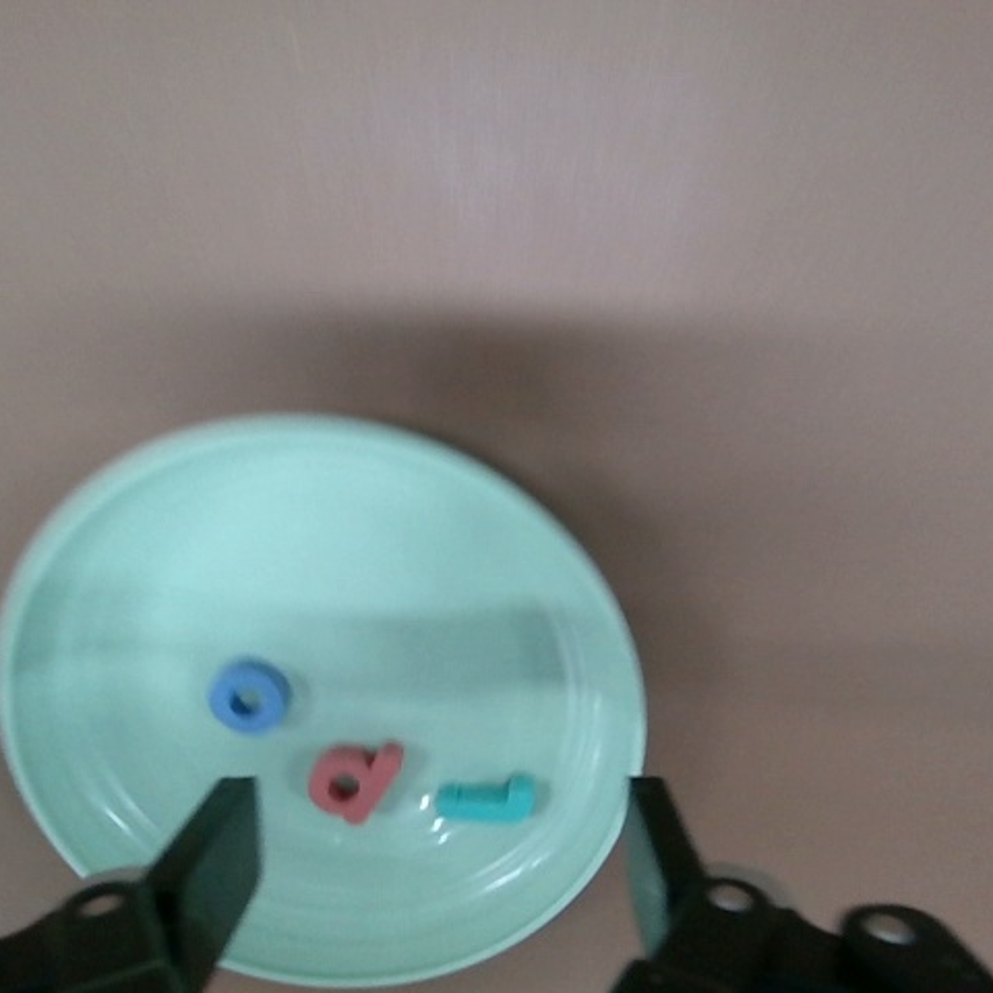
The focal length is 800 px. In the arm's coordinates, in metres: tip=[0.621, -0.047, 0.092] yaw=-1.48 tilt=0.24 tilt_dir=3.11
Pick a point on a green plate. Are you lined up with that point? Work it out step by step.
Green plate: at (303, 538)
Spot straight below the gripper: (468, 605)
Offset right in the picture ≈ -0.051 m
Offset up in the picture ≈ 0.023 m
Picture right, in the arm's axes = (cos(yaw), sin(yaw)) = (cos(-1.48), sin(-1.48)) = (0.091, -0.996)
Picture up, in the arm's axes = (-sin(yaw), cos(yaw)) = (0.996, 0.091)
Move = offset right × picture right + offset up × picture up = -0.051 × (0.091, -0.996) + 0.023 × (0.996, 0.091) = (0.018, 0.053) m
Goal = tip + move = (0.621, -0.047) + (0.018, 0.053) = (0.639, 0.006) m
Length of the move = √(0.018² + 0.053²) = 0.056 m
Lined up (within 0.02 m)? 0.056 ≥ 0.02, so no
